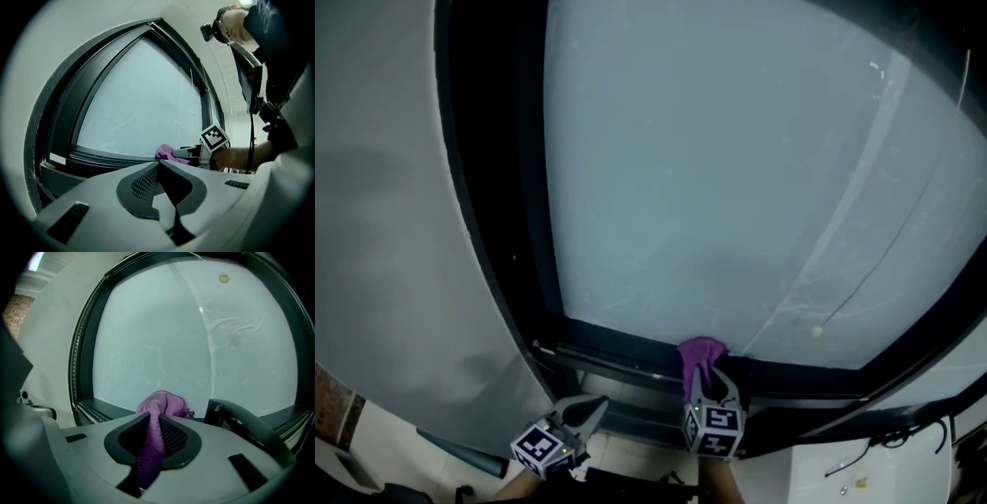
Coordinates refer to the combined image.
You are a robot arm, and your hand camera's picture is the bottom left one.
how far away is point column 127, row 380 from the camera in this shot
In centimeters, please. Number only.
Answer:
18.6
Camera-to-cloth @ column 162, row 401 range in centimeters? Number only.
Answer:
12.4
Depth estimate for point column 155, row 395, please. In centimeters, please. Number only.
Answer:
13.6
Camera-to-point column 139, row 392 range in centimeters? Number only.
Answer:
17.5
Would point column 213, row 394 be more than 5 cm from the camera in this shot? (Y/N)
Answer:
Y
What's the range from the camera to point column 142, row 377 in centimeters? Number only.
Answer:
17.1
